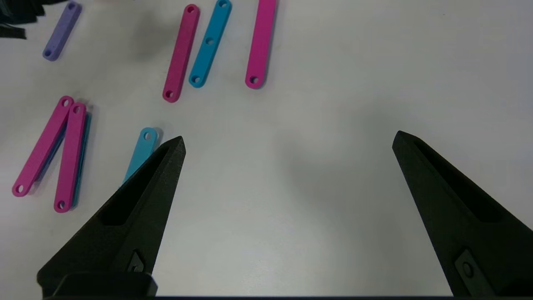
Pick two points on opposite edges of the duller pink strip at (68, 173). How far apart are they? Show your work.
True size ≈ 12.8 cm
Edges: (62, 212), (79, 103)
Size in pixels = sqrt((79 - 62)^2 + (212 - 103)^2) = 110 px
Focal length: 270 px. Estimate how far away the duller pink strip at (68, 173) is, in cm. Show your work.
Depth = focal length * true size / size in pixels = 270 * 12.8 / 110 = 31.4 cm
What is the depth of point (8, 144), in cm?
34.1
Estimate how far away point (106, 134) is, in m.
0.323
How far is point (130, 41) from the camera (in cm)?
34.6
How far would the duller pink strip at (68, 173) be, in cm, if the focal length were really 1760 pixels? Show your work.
Depth = focal length * true size / size in pixels = 1760 * 12.8 / 110 = 204.8 cm
